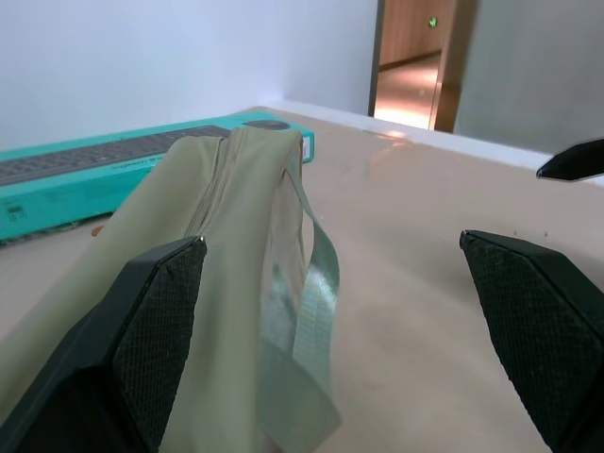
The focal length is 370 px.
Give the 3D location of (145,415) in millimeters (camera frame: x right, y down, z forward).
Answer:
(-28, 34, 64)

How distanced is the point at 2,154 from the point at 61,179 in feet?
0.448

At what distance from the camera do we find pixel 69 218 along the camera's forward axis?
0.405 metres

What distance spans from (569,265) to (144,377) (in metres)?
0.082

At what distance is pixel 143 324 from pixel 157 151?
0.464 metres

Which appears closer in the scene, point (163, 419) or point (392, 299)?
point (163, 419)

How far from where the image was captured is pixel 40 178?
405mm

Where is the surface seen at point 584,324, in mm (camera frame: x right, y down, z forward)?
(47, 17, 61)

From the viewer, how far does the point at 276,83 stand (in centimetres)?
88.7

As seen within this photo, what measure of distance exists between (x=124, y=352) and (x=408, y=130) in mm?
731

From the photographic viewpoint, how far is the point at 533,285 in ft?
0.238

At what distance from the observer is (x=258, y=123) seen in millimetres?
604

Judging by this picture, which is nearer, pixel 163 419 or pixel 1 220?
pixel 163 419

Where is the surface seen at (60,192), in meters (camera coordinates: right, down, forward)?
(-0.259, -0.035, 0.394)

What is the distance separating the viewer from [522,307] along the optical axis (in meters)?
0.076

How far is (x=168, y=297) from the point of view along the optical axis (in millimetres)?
77

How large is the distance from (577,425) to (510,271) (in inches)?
1.17

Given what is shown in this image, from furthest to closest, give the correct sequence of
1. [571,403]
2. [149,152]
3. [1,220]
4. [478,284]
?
[149,152], [1,220], [478,284], [571,403]

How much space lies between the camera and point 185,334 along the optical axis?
0.281 feet

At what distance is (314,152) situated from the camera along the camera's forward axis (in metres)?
0.611

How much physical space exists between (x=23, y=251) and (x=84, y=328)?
0.411m

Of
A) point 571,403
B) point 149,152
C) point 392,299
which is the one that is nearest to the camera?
point 571,403
